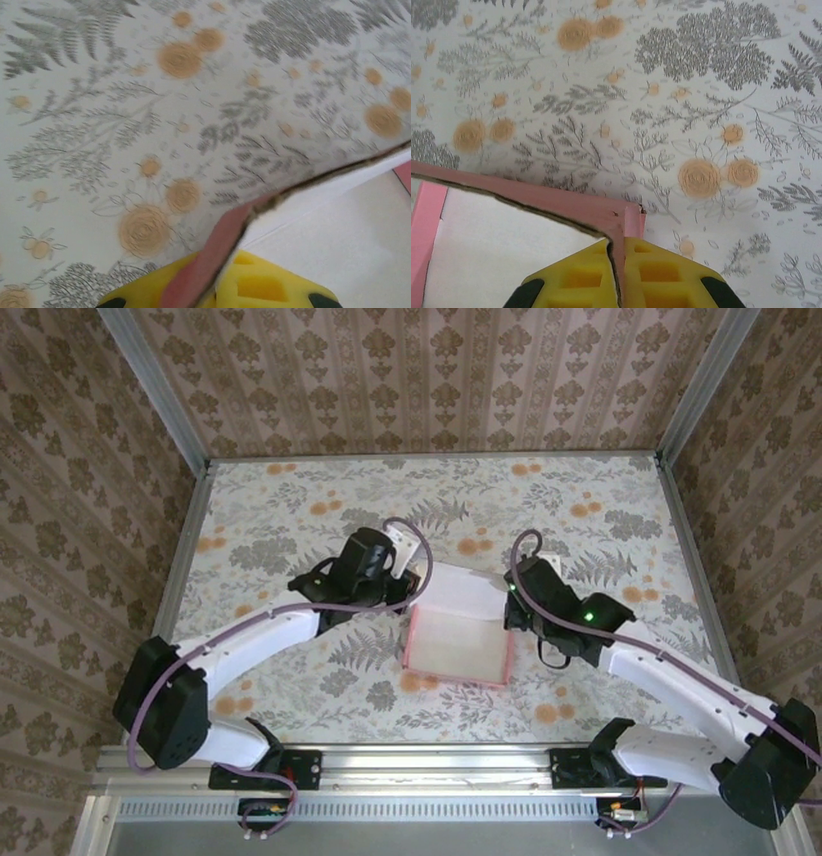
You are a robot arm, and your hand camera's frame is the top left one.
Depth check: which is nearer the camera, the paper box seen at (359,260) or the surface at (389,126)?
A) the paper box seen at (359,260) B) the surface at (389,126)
A
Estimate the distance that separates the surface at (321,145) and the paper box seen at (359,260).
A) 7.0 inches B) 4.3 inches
B
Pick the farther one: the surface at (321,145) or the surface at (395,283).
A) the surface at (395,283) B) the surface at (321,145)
B
